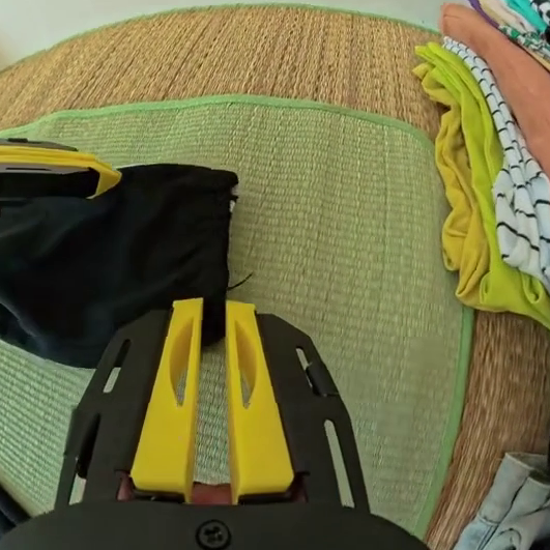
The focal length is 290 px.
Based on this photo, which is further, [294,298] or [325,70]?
[325,70]

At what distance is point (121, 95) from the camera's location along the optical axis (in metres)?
0.294

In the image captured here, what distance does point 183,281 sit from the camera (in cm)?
19.3

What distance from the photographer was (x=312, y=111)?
26.0 cm

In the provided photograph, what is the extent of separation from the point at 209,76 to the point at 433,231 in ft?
0.925

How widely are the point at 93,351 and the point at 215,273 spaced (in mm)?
109

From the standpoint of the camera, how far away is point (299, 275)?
0.208 m

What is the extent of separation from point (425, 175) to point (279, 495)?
10.16 inches

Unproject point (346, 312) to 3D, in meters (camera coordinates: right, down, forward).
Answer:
(0.049, 0.025, 0.198)

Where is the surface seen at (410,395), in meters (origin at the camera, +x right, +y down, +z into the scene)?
(0.095, 0.077, 0.178)

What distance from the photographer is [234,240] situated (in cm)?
21.8

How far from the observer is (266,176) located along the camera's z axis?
0.236 metres

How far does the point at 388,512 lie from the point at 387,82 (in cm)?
39.0

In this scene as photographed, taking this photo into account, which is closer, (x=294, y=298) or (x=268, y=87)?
(x=294, y=298)

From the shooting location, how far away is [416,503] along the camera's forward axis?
0.152 meters

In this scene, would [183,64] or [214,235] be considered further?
[183,64]

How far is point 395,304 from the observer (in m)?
0.199

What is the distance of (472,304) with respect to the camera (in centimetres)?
17.7

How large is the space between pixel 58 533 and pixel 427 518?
229 mm

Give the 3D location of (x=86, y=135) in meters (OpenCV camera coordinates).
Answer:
(-0.209, -0.172, 0.273)

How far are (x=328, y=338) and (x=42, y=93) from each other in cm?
54.9
